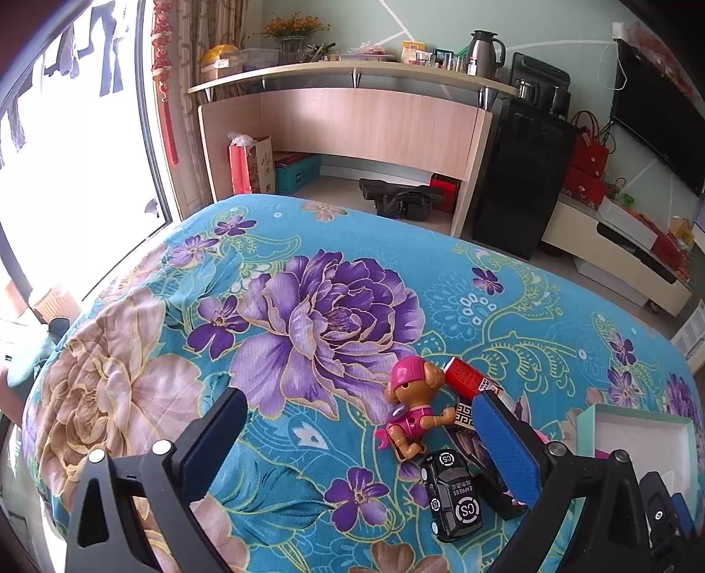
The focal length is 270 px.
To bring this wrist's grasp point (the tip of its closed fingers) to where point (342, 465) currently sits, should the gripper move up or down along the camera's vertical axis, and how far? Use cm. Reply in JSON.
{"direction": "down", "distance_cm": 7.6}

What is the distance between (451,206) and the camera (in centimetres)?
123.9

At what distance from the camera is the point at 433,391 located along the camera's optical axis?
0.621ft

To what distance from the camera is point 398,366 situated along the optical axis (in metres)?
0.201

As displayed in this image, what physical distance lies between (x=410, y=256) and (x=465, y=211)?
68.3 cm

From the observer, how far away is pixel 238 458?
0.167 meters

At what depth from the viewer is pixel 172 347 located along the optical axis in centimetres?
22.4

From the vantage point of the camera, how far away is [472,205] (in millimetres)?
1208

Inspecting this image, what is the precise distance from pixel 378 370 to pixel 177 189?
4.824ft

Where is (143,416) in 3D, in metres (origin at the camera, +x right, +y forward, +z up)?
(-0.191, 0.172, -0.094)

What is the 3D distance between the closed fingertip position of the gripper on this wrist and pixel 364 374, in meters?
0.099

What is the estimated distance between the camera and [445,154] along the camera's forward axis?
1112 millimetres

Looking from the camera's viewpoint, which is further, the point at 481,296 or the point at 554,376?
the point at 481,296

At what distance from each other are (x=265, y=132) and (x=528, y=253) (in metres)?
1.613

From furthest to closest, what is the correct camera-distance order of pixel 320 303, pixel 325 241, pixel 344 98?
1. pixel 344 98
2. pixel 325 241
3. pixel 320 303

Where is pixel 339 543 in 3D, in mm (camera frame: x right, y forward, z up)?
(-12, 131, -155)

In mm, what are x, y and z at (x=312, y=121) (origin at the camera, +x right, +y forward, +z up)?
(-248, 1199, 1030)

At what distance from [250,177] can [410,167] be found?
80.5 centimetres

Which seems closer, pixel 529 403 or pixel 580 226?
pixel 529 403

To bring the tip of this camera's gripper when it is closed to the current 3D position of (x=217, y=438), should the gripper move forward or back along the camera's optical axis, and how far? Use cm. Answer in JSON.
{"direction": "back", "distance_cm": 5.2}

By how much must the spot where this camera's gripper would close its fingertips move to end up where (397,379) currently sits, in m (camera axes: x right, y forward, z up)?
(0.030, 0.065, -0.016)

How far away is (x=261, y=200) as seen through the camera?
0.431m

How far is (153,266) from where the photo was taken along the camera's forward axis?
0.960 ft

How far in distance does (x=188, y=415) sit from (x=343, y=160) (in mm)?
1655

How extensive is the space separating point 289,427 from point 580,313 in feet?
1.262

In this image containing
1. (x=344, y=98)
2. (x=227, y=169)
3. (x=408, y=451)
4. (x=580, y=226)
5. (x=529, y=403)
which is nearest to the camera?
(x=408, y=451)

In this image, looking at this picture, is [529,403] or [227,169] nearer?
[529,403]
